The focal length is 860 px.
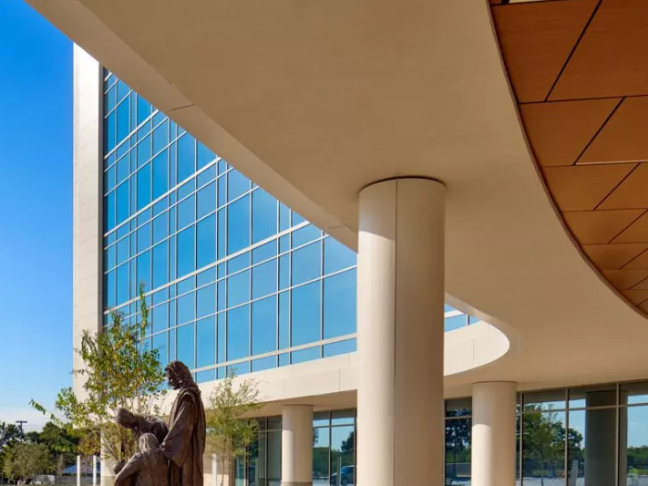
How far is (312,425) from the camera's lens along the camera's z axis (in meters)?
31.7

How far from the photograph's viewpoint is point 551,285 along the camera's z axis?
1134 centimetres

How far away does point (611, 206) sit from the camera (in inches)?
339

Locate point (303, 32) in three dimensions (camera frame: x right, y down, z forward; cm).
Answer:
(-11, -118, 485)

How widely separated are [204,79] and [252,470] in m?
34.6

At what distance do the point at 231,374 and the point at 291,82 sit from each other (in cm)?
2894

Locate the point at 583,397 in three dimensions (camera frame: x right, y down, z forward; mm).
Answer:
(7451, 4418, 24663)

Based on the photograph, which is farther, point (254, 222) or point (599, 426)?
point (254, 222)

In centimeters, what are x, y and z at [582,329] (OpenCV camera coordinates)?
(437, 146, 1453)

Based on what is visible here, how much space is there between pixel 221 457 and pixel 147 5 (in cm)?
3109

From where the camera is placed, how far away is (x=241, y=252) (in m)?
34.7

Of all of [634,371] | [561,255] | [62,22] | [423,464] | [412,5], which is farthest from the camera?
[634,371]

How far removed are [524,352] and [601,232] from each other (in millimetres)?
8023

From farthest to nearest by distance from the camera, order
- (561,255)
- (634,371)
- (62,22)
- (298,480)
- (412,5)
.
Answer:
(298,480) → (634,371) → (561,255) → (62,22) → (412,5)

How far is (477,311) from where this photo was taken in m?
13.1

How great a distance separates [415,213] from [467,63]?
2.57 m

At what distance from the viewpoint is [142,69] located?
6.01 m

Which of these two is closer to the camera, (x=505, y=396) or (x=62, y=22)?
(x=62, y=22)

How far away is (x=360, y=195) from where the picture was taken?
26.1 feet

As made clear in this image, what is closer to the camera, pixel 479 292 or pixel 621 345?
pixel 479 292

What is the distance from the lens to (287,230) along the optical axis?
31.8 metres

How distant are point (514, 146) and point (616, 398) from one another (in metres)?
18.7

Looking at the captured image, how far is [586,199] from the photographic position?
27.3ft
